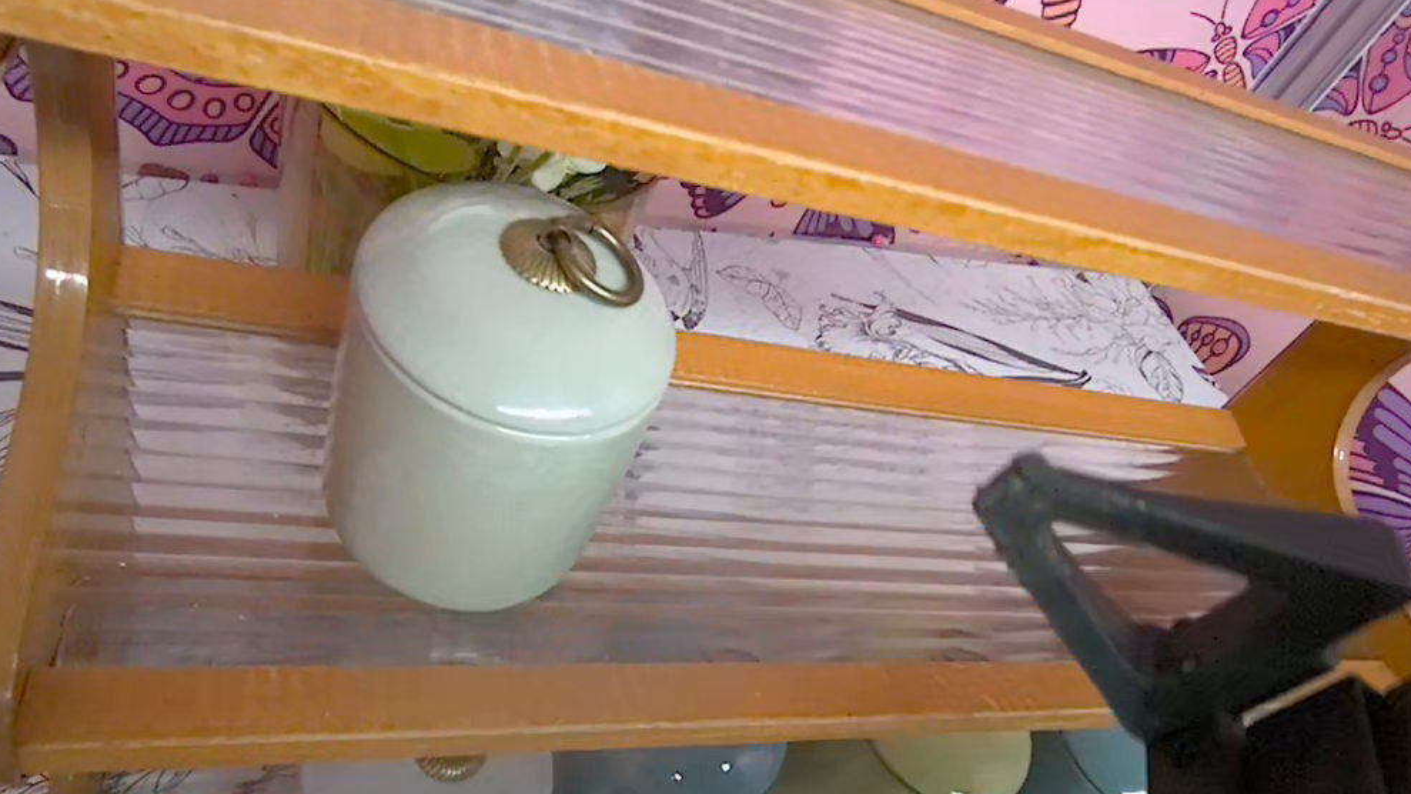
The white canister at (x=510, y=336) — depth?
Somewhere near 19.8 cm.
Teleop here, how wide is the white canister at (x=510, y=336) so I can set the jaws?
Around 6.8 cm, I'd say.
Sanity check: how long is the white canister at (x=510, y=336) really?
I'd guess 9.6 cm.
